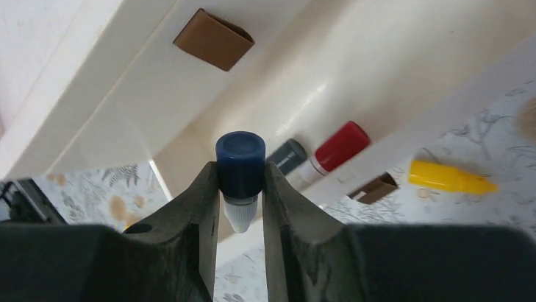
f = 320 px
Would a person carrying the yellow tube at (440, 177) over to the blue cap at (241, 147) have to move it toward the right or the left side of the photo? Answer: Left.
In this wrist-camera image, is the yellow tube at (440, 177) farther from the camera than the blue cap at (241, 147) or closer to it? Answer: Farther.
if the fingers only open to 0.32 inches, is the blue cap at (241, 147) too wide for them? Answer: Yes.
Is the yellow tube at (440, 177) narrow enough for gripper fingers that max out at 2 inches? Answer: Yes.
